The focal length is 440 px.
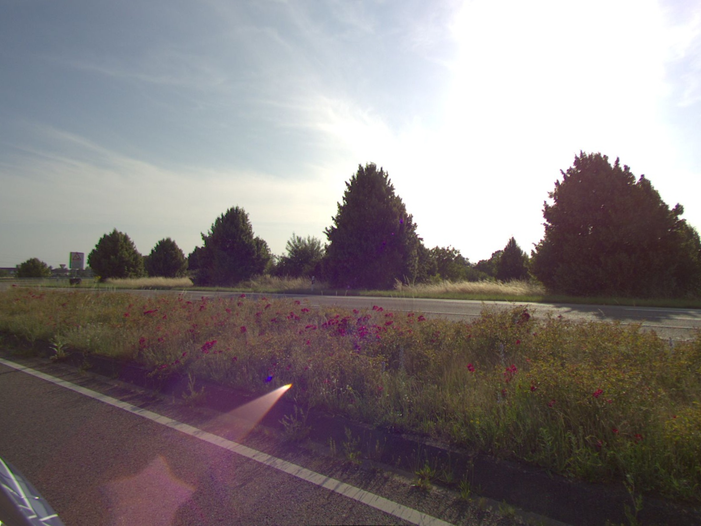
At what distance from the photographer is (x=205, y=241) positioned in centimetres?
4116

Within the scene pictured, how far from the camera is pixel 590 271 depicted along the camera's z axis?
22.0m

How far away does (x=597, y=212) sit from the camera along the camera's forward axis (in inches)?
917

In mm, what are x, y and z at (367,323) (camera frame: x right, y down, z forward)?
(325, 1127, 8356)

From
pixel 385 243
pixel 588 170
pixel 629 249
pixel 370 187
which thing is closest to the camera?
pixel 629 249

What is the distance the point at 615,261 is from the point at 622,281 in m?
0.98

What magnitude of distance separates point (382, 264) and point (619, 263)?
1435 centimetres

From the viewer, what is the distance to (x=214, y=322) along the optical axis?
8495 millimetres

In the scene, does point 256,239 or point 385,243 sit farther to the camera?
point 256,239

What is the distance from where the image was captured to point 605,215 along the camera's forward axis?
22280mm

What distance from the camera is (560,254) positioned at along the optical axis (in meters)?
24.1

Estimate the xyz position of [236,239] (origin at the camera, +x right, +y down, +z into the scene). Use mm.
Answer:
(-10700, -2169, 41242)

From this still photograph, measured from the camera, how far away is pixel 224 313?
837 cm

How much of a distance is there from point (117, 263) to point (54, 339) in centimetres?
5996

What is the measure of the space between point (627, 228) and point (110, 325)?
22684mm

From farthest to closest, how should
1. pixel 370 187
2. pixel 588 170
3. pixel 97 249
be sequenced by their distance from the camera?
pixel 97 249, pixel 370 187, pixel 588 170

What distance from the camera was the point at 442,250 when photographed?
70541mm

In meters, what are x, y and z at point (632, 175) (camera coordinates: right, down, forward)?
(15.76, -4.75, 24.09)

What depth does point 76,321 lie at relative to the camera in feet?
28.9

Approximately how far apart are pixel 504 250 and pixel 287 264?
27960 millimetres

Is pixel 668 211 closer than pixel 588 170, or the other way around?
pixel 668 211

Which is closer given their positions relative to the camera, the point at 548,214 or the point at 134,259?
the point at 548,214

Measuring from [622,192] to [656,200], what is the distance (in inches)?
99.9
